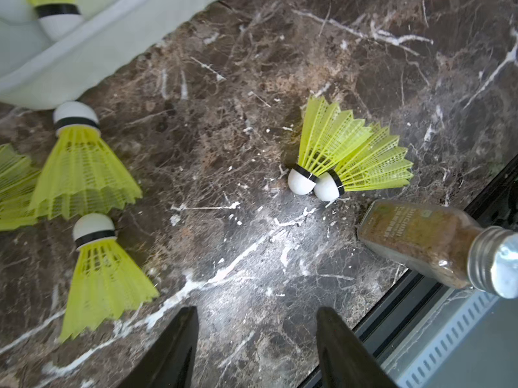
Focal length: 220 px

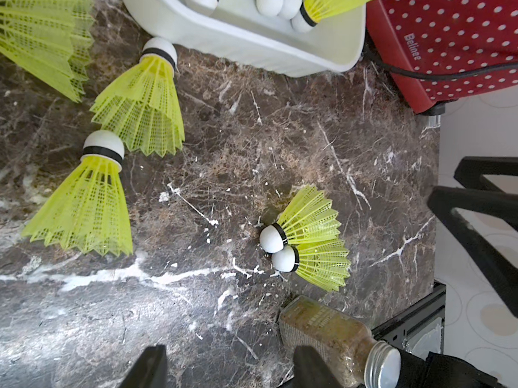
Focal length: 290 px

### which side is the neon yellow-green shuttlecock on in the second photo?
Left.

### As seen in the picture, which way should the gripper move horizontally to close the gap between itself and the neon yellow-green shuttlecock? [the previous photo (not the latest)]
Left.

